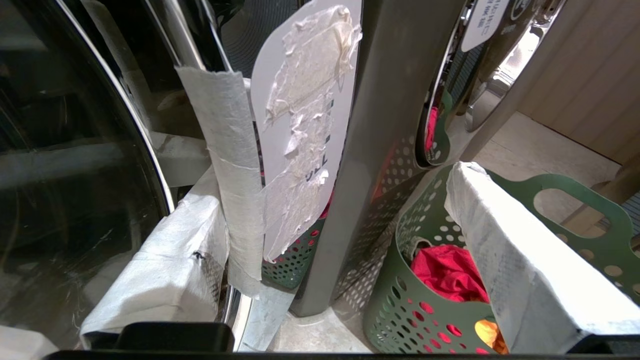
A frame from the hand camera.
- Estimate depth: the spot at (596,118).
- Maybe 74.0 centimeters.
